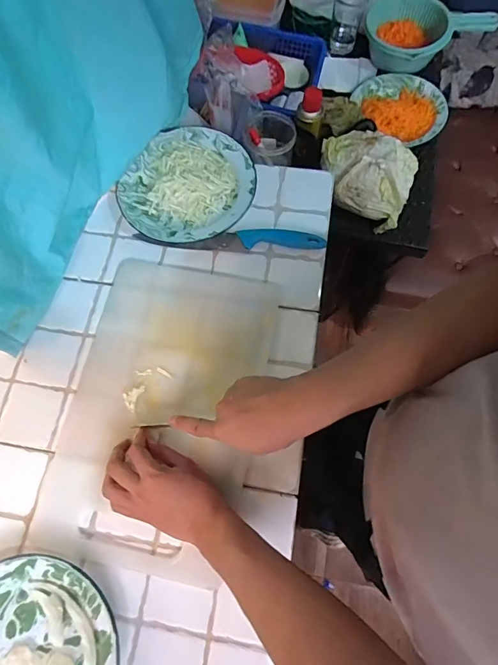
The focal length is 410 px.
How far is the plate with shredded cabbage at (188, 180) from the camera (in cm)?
64.3
